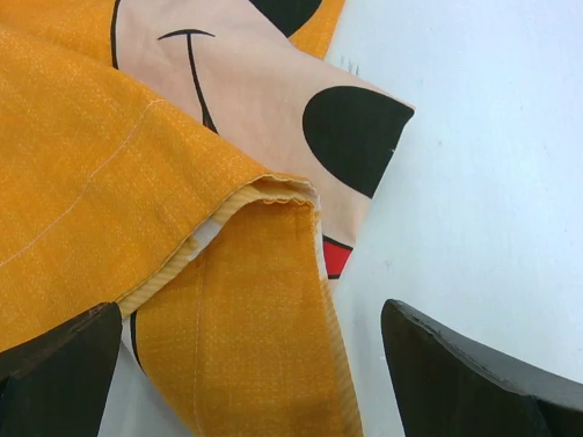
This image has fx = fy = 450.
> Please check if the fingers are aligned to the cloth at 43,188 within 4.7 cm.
No.
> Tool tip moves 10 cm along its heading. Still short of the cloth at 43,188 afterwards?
No.
